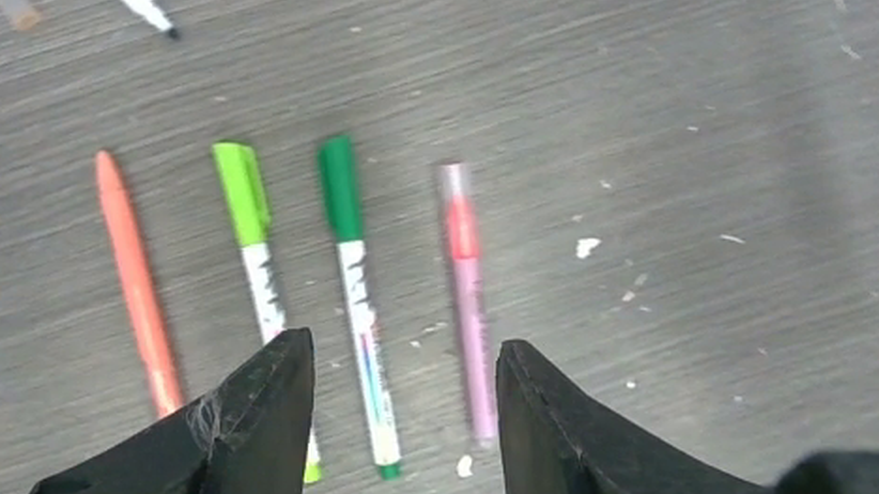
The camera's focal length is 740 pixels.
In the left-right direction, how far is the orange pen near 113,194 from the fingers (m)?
That's 0.113 m left.
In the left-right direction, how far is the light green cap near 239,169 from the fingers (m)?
That's 0.065 m left.
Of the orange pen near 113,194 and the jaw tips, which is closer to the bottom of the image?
The jaw tips are nearer the bottom of the image than the orange pen near 113,194.
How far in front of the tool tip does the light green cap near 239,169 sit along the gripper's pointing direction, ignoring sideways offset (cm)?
12.7 cm along the approach axis.
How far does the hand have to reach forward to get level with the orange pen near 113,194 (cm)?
Close to 11.9 cm.
